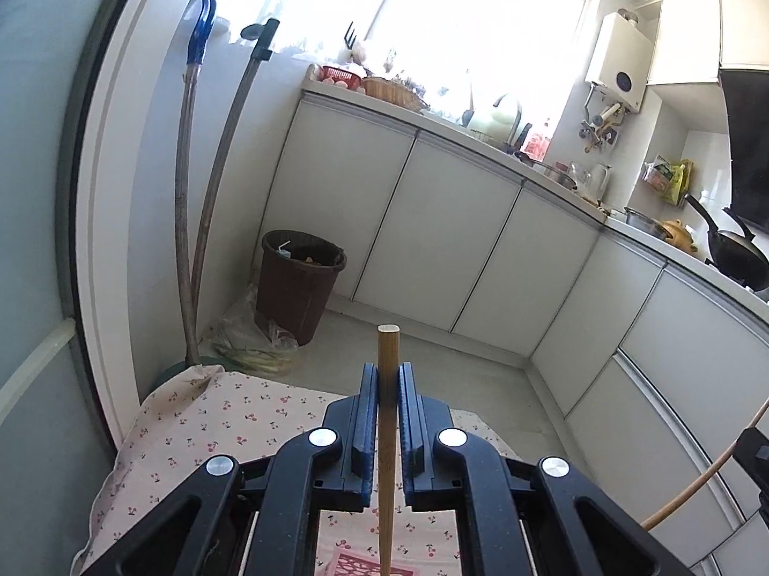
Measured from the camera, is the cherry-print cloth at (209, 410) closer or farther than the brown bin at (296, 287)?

closer

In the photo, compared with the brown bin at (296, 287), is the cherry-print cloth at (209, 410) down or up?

down

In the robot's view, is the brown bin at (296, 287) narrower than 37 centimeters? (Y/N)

Y

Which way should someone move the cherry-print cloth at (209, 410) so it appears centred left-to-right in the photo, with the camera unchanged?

right

